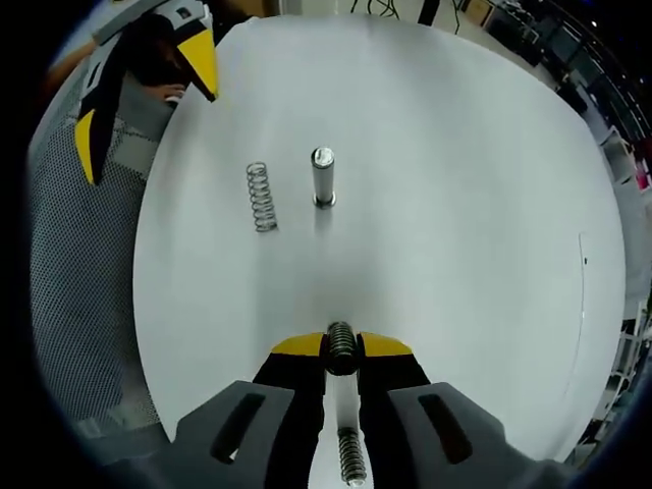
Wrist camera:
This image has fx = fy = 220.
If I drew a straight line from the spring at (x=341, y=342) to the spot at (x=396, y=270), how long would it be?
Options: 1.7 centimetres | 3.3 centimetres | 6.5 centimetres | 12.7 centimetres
6.5 centimetres

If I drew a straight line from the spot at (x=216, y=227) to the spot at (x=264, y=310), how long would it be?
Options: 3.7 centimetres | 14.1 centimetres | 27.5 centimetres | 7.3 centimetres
7.3 centimetres

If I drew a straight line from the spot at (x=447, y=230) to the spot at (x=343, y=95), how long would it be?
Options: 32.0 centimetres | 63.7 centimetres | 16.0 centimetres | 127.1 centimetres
16.0 centimetres

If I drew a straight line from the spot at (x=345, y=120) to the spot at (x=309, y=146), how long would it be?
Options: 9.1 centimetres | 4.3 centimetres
4.3 centimetres

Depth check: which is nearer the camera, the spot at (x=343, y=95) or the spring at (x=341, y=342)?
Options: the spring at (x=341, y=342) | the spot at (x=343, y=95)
the spring at (x=341, y=342)

